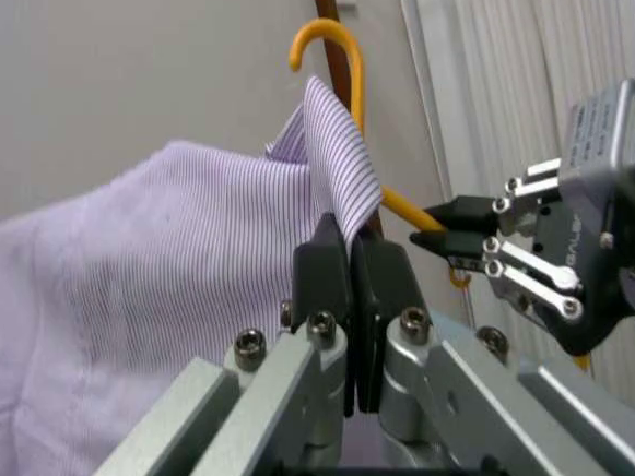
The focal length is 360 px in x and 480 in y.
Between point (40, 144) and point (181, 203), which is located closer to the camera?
point (181, 203)

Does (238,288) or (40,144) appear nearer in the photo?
(238,288)

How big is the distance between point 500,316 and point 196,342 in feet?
3.908

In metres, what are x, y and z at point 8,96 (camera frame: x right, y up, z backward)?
(-0.467, 0.160, -0.511)

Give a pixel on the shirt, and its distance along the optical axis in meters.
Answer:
[157, 248], 0.178 meters

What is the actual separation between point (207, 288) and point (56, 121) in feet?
1.782

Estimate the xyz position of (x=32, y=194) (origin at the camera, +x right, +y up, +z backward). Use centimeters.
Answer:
(-43.7, 4.9, -52.0)

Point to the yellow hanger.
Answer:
(356, 82)

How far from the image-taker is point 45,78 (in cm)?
54.1

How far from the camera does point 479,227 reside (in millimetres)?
258

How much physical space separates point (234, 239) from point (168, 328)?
0.167 ft

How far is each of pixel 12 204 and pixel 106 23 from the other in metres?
0.276

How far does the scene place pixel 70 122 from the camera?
0.557m

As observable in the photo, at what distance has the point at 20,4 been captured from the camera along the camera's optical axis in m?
0.529

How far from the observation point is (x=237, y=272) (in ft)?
0.562

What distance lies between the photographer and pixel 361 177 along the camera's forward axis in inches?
5.53

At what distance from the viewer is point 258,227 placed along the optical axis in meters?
0.174

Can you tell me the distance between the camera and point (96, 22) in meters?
0.591
